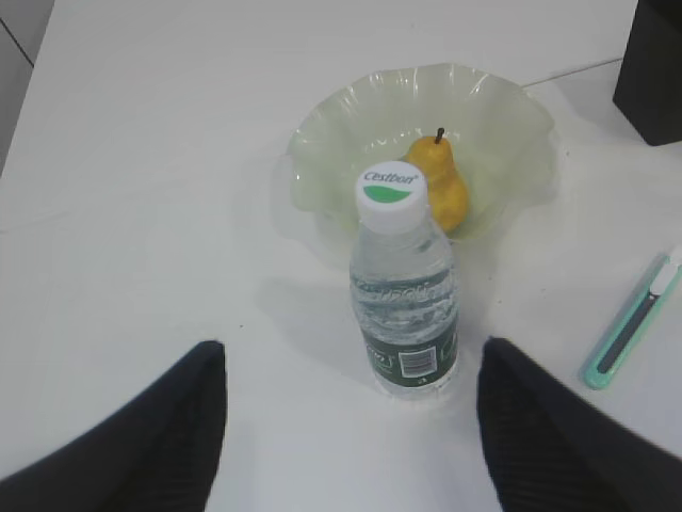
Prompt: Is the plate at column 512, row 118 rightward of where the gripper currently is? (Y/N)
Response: Y.

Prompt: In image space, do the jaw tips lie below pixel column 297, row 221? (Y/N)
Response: Y.

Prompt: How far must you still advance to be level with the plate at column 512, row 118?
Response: Approx. 14.1 in.

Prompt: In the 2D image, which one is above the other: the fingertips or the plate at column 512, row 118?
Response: The plate at column 512, row 118.

